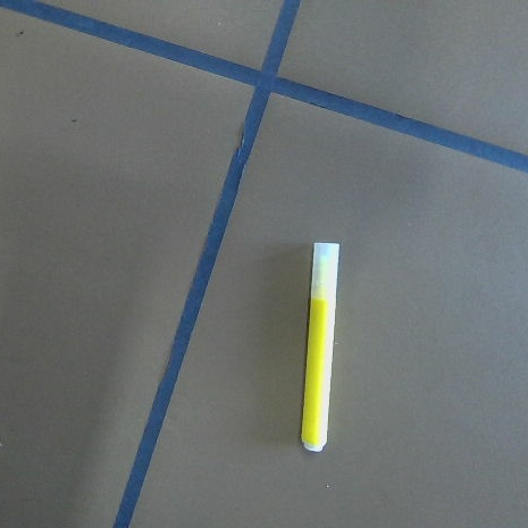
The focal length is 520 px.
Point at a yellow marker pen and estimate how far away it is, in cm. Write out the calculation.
Location: (324, 277)
Opposite edges: (313, 451), (326, 243)
Apparent size = √((326 − 313)² + (451 − 243)²) = 208 px
Physical size ≈ 13.3 cm
Depth = focal length × physical size / apparent size = 520 × 13.3 / 208 = 33.2 cm
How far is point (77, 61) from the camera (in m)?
0.34
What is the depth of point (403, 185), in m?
0.34
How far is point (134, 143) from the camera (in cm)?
33.8
